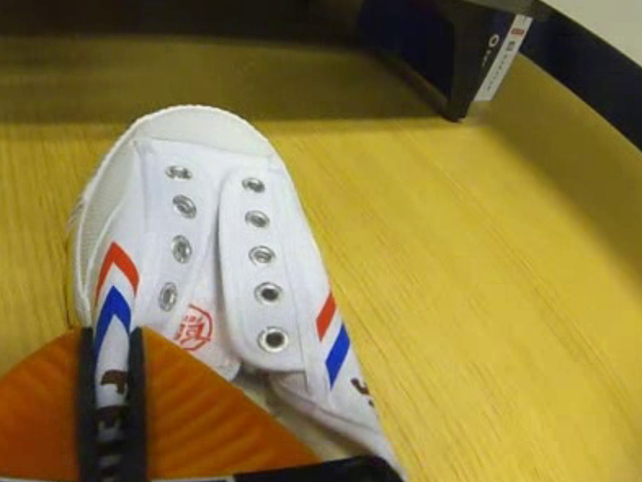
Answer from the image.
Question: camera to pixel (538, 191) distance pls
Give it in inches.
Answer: 15.4 inches

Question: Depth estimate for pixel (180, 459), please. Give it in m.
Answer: 0.094 meters

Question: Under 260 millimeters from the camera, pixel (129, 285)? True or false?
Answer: True

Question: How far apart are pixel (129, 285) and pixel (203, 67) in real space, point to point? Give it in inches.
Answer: 9.3 inches

